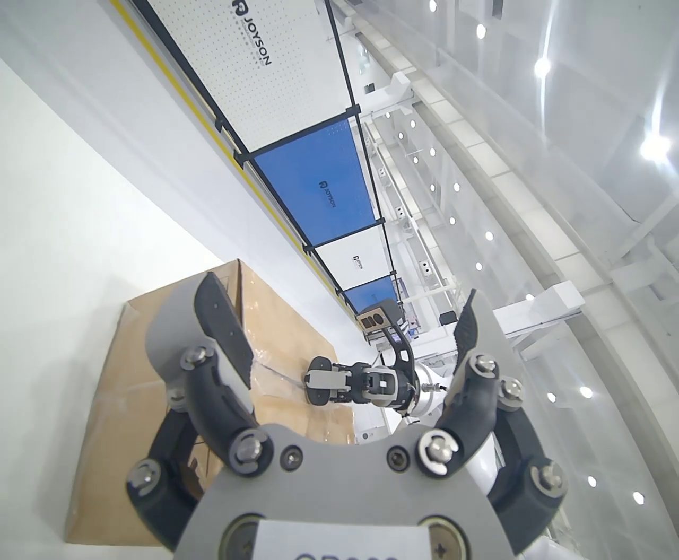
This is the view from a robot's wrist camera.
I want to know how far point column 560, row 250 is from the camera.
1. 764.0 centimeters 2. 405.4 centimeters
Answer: 1. 764.0 centimeters
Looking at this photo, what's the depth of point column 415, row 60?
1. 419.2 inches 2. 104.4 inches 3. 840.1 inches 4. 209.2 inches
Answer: 1. 419.2 inches
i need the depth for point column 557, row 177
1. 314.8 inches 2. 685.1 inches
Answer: 1. 314.8 inches
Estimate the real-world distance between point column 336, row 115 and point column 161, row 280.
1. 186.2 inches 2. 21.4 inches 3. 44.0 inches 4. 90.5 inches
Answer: 4. 90.5 inches
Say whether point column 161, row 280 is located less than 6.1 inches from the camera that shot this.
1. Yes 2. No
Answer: 2. No
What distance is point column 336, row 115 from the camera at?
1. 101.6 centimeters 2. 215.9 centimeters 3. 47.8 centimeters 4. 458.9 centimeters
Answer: 2. 215.9 centimeters
